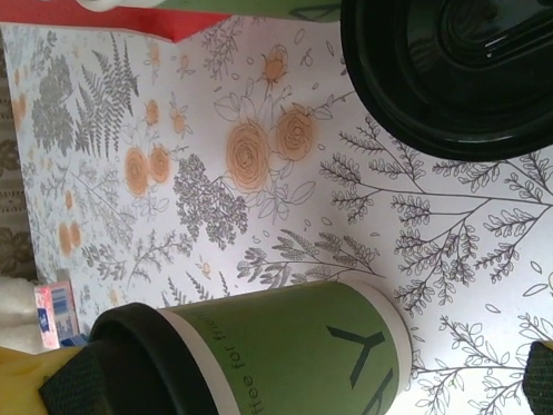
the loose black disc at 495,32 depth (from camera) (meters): 0.13
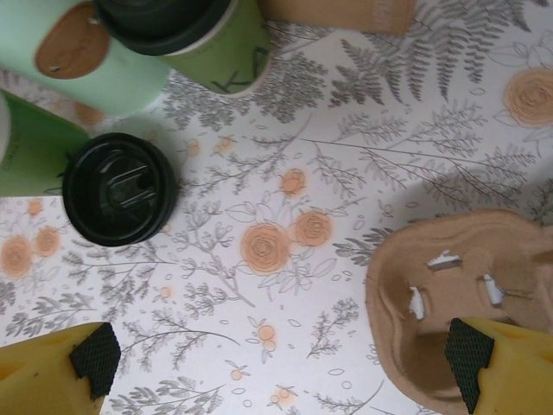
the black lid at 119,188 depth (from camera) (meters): 0.28
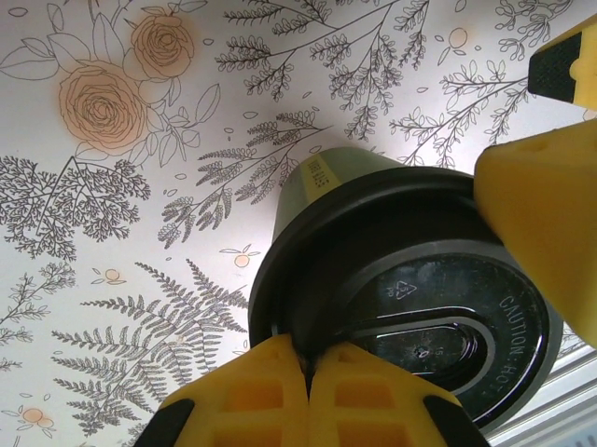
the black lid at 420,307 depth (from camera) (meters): 0.09
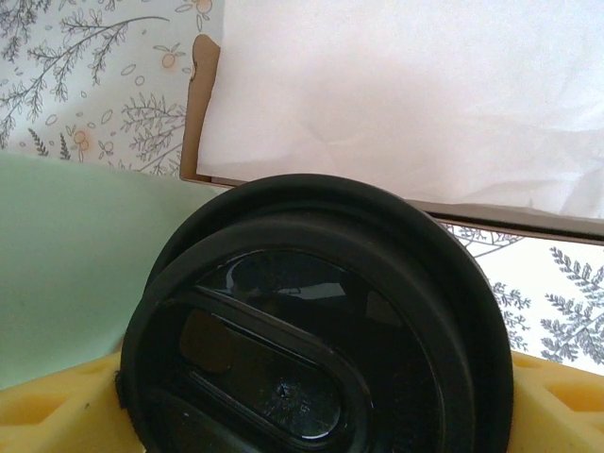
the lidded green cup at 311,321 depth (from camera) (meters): 0.07
